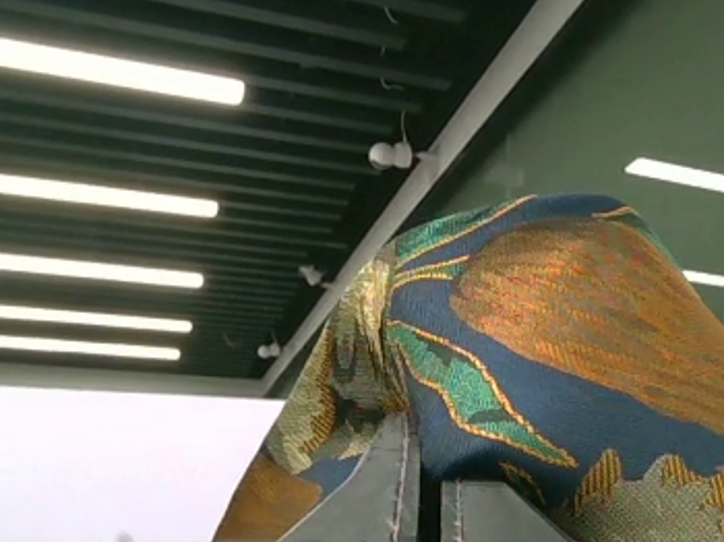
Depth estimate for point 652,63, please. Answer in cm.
158 centimeters
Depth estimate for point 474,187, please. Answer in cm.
253 centimeters
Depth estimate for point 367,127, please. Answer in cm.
264 centimeters
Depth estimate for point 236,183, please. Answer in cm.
294 centimeters
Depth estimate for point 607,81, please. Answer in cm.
177 centimeters
